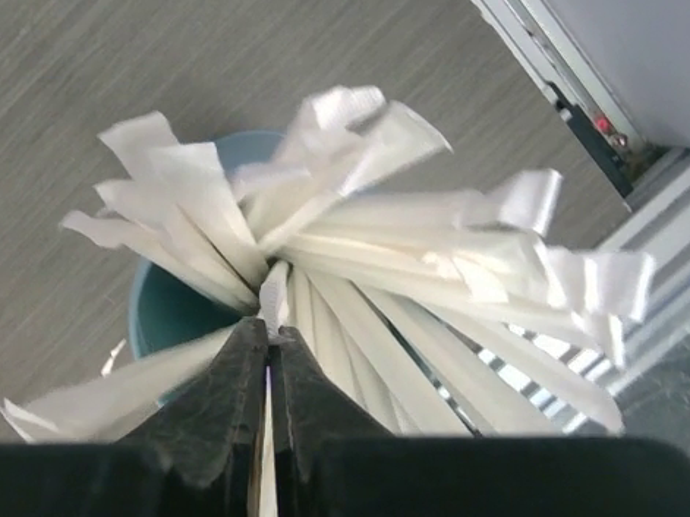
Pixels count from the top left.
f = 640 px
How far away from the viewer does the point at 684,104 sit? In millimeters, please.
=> 374 millimeters.
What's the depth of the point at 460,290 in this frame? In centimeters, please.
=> 16.2 centimeters.
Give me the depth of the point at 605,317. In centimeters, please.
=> 15.0 centimeters.
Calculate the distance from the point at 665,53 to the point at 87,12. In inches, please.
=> 11.8 inches.
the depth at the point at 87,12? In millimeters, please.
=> 308 millimeters.
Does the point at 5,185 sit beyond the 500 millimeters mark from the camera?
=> No.
